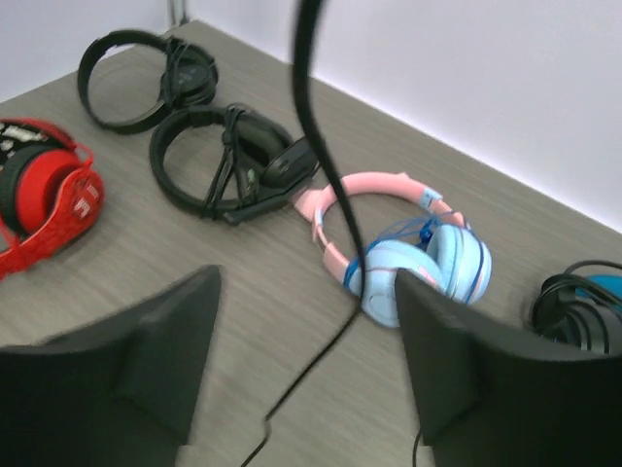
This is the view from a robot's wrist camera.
Tell me the distance from the camera to the point at 73,89. [inches] Format: JSON
Answer: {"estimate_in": 20.6}
Tell me the distance from the camera to the point at 361,84. [inches] Format: JSON
Answer: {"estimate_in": 24.4}
Tell me the distance from the camera to the point at 557,219. [inches] Format: JSON
Answer: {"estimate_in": 21.1}
Tell me the distance from the camera to the point at 321,99. [inches] Format: JSON
Answer: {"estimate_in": 24.0}
Tell me the distance from the camera to the point at 606,225. [inches] Format: JSON
Answer: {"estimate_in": 21.6}
Tell me the distance from the camera to the point at 544,222. [inches] Format: JSON
Answer: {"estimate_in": 20.8}
How far apart are the point at 259,162 and the point at 557,219 in real space, point to point? [inches] Format: JSON
Answer: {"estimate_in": 16.8}
Estimate the true distance between the point at 321,99 and the point at 606,225. [inches] Format: JSON
Answer: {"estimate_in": 18.4}
